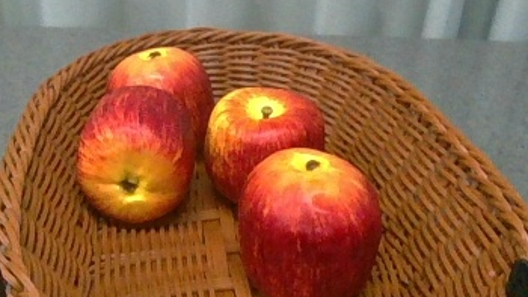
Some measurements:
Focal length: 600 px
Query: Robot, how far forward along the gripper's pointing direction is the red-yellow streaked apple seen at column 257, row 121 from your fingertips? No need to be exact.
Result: 215 mm
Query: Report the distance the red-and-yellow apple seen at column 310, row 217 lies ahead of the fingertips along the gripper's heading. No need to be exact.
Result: 130 mm
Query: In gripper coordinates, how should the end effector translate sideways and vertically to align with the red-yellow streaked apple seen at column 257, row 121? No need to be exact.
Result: right by 28 mm, down by 85 mm
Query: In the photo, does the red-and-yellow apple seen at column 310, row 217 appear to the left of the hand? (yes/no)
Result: no
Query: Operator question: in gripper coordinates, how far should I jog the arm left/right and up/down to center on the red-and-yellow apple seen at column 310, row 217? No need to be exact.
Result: right by 42 mm, down by 87 mm
